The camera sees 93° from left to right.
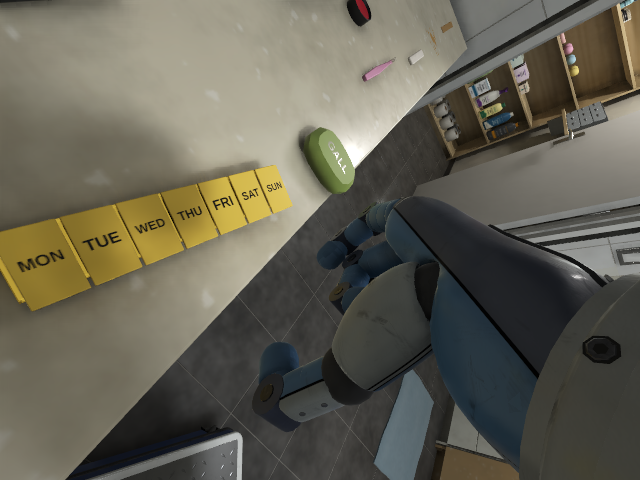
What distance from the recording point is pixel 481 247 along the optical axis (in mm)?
72

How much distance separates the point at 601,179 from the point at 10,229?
1954 millimetres

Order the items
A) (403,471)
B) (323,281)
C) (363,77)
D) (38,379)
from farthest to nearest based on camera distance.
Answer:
(403,471), (323,281), (363,77), (38,379)

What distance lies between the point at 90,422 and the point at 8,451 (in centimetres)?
3.5

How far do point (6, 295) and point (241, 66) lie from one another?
11.23 inches

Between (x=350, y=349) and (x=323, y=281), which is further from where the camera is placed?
(x=323, y=281)

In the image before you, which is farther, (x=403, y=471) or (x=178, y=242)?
(x=403, y=471)

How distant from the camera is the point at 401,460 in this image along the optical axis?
170.1cm

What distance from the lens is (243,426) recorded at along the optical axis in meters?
1.11

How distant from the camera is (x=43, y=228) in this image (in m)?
0.17

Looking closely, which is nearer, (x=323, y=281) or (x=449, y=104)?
(x=323, y=281)

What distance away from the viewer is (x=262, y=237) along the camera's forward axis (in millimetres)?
304

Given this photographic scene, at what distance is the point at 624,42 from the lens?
2.08 meters

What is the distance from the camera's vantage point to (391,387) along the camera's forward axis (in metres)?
1.77

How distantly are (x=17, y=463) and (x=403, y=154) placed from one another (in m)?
2.59

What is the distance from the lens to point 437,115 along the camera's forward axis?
294.4cm

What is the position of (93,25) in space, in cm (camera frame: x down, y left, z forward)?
(-16.4, 17.4, 23.1)

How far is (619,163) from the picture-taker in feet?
4.65

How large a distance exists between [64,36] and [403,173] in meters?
2.38

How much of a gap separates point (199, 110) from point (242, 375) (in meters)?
1.08

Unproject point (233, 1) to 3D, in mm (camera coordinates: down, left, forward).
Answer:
(-267, 97, 337)

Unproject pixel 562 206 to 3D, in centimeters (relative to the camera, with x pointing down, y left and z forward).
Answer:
(-15.8, -114.1, 141.7)

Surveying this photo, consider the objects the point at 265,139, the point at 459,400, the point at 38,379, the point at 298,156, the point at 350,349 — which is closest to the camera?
the point at 459,400
